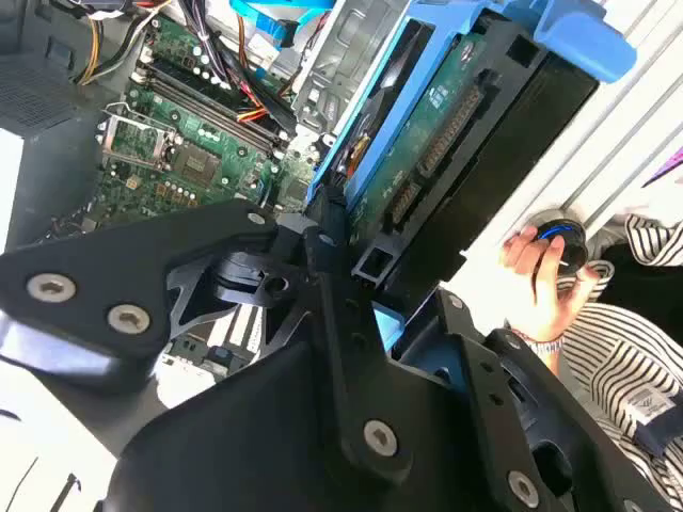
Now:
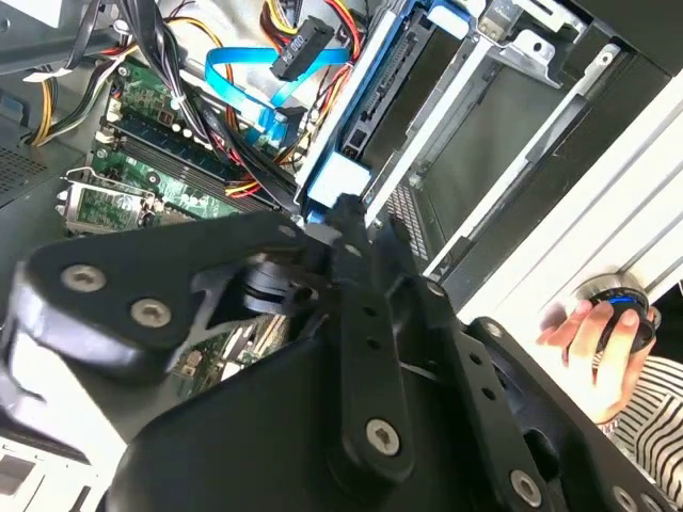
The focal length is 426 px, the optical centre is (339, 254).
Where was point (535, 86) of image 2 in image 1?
hidden
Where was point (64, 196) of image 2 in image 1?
[103, 127]
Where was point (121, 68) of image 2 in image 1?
[154, 21]
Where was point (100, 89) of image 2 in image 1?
[136, 38]
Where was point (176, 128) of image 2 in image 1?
[197, 71]
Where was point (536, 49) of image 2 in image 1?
out of view
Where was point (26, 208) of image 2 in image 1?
[76, 129]
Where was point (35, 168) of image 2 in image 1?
[83, 99]
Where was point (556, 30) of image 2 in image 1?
out of view
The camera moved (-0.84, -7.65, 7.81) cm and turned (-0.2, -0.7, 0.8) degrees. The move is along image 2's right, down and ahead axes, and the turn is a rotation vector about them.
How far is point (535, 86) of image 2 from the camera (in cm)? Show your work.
In image 1: hidden, so can't triangulate
Depth by eye ≈ 23.5 cm
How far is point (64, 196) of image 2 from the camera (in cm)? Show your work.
In image 1: (103, 127)
Lens distortion: small
Corrected for the turn = (103, 127) rotated by (0.2, 0.7, -0.8) degrees = (108, 129)
Shift in y = 129 - 196 = -67 px
Pixels from centre = 129 - 254 = -125 px
Depth = (focal length × move down - pixels from centre × move ahead) / shift = (426 × (-7.65) - (-125) × 7.81) / (-67) = (-3258.9 - (-976.25)) / (-67) = -2282.65 / (-67) = 34.1 cm
